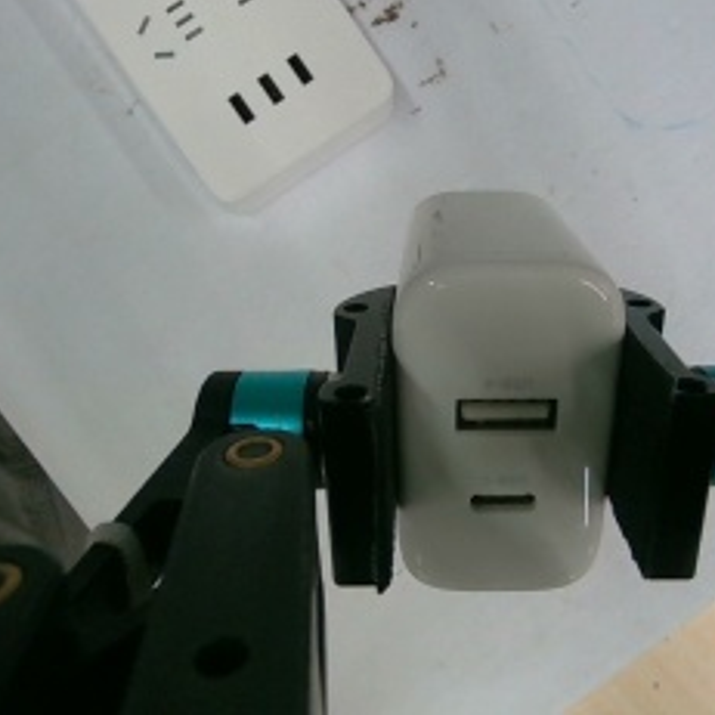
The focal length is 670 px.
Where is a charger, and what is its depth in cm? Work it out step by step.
Location: (499, 437)
Edge pixels: (400, 391), (614, 391)
Apparent size = 614 - 400 = 214 px
Physical size ≈ 3.1 cm
Distance = focal length × physical size / apparent size = 670 × 3.1 / 214 = 9.7 cm
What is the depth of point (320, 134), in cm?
26.8
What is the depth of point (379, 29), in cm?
29.7
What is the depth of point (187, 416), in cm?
29.9
